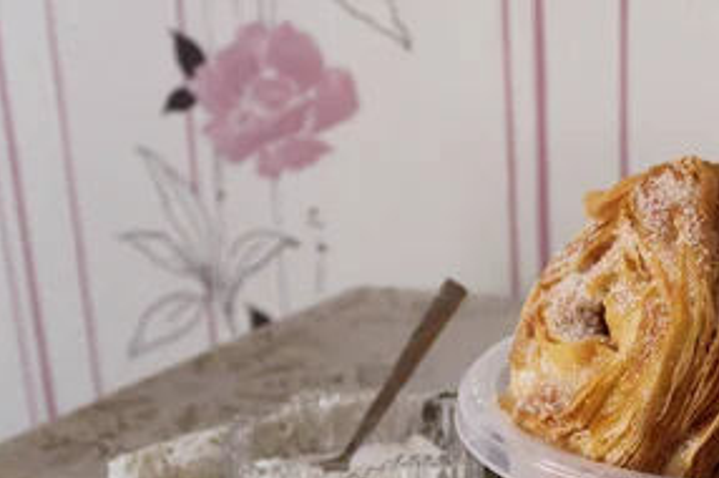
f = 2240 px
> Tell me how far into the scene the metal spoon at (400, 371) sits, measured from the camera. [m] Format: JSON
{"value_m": 0.866}
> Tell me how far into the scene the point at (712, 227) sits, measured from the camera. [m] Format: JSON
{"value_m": 0.666}
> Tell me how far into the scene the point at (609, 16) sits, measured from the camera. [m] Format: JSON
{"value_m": 1.184}
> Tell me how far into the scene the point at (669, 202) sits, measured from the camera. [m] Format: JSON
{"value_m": 0.677}
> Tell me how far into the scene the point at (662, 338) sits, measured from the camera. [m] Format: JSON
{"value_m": 0.653}
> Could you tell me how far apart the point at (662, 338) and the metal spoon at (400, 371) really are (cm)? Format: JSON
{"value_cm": 23.0}
